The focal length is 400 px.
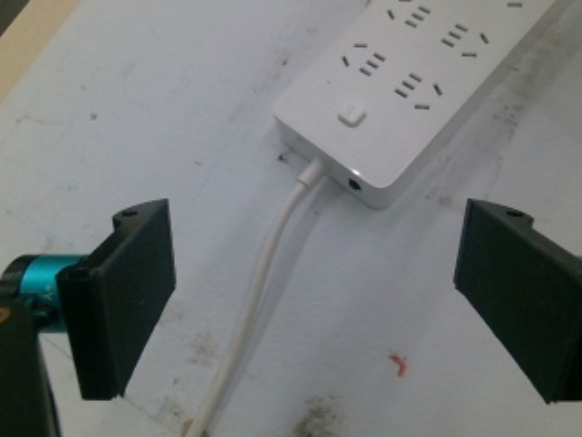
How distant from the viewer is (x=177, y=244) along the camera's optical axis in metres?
0.246

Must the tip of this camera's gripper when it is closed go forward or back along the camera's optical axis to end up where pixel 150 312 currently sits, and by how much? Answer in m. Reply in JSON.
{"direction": "back", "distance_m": 0.022}

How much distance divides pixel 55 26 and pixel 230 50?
185mm

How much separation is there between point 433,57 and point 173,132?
0.175m

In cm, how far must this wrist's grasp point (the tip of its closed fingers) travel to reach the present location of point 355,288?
11.2

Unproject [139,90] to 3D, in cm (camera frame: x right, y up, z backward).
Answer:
(-11.6, 9.8, -29.7)

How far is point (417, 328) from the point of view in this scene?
20.5 centimetres

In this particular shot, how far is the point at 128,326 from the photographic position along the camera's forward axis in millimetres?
80

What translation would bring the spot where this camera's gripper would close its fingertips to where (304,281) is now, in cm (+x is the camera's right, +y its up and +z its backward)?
(0.1, -2.8, -11.0)

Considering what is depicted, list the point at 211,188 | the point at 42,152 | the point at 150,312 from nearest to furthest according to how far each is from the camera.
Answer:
the point at 150,312
the point at 211,188
the point at 42,152

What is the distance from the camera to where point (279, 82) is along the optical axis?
0.903 feet

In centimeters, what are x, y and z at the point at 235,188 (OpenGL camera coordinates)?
(-3.6, 1.9, -25.2)

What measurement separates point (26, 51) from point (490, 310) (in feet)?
1.391

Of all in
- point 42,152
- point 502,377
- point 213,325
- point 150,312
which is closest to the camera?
point 150,312

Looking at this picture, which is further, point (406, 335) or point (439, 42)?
point (439, 42)

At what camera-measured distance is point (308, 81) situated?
0.769 ft

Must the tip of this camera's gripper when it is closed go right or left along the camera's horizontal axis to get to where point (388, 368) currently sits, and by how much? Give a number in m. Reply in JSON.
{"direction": "right", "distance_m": 0.043}

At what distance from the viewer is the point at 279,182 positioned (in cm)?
24.8

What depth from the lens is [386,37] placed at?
0.236m

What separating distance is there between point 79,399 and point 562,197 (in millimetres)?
292

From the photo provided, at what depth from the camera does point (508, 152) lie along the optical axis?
22.9 centimetres

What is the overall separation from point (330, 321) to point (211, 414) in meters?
0.079

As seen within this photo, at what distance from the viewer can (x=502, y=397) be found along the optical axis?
18.8 centimetres

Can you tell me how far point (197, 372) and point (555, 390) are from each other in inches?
7.14

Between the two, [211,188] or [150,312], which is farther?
[211,188]

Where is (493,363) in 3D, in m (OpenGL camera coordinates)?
(0.098, -0.070, -0.193)

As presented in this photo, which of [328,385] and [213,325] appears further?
[213,325]
